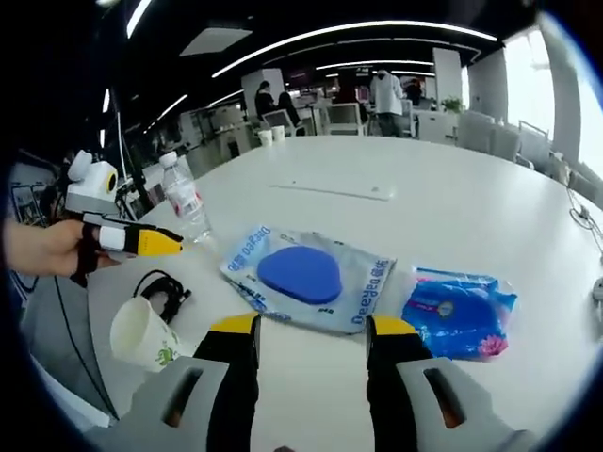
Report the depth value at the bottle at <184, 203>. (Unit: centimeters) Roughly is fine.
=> about 29 centimeters
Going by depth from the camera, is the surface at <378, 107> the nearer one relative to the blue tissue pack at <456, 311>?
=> no
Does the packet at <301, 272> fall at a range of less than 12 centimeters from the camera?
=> no
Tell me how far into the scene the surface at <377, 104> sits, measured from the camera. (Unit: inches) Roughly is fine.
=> about 86 inches
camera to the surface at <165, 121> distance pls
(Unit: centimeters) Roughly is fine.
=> about 357 centimeters
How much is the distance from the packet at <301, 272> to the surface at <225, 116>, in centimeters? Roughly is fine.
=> about 585 centimeters
